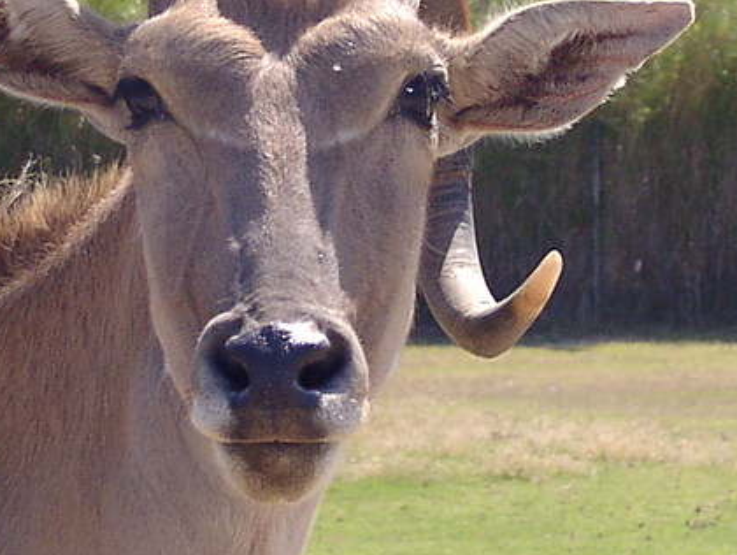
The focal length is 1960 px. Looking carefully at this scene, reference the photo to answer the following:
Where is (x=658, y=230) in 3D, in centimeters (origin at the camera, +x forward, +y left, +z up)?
(2217, -328, 53)

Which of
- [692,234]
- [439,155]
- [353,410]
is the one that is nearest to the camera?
[353,410]

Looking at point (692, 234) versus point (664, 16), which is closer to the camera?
point (664, 16)

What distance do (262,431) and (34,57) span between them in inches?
43.8

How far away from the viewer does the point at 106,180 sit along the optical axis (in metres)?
4.42

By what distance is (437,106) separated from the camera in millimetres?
3997

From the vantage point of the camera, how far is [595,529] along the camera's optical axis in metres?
10.5

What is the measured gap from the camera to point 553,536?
10.4m

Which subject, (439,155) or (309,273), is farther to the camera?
(439,155)

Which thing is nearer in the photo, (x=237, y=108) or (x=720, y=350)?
(x=237, y=108)

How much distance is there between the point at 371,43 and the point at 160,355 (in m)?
0.75

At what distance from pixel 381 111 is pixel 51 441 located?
0.98 meters

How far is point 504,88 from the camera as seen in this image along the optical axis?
417 centimetres

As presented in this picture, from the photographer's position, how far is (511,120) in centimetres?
419

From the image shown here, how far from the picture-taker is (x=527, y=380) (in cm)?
1692

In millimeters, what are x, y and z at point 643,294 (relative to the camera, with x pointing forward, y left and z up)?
(22174, -3101, -185)

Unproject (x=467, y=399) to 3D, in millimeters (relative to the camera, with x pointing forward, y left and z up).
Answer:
(15487, -780, -957)

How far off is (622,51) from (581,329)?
698 inches

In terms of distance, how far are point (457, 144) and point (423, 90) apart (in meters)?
0.26

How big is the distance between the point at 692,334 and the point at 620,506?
34.0 ft

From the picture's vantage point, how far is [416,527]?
10.7m

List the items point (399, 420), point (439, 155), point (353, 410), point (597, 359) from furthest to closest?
point (597, 359) → point (399, 420) → point (439, 155) → point (353, 410)

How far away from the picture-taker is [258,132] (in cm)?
366
